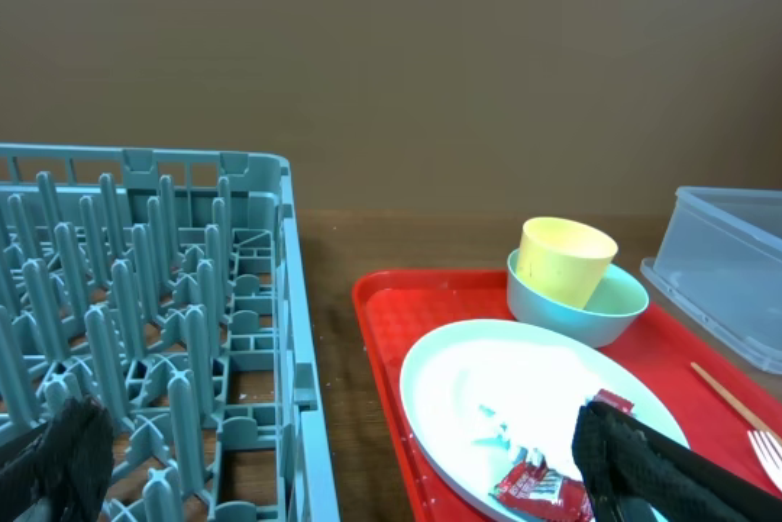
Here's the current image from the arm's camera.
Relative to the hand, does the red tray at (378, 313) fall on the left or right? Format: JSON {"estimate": "right"}
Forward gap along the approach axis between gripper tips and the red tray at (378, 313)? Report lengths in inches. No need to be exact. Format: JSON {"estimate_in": 12}
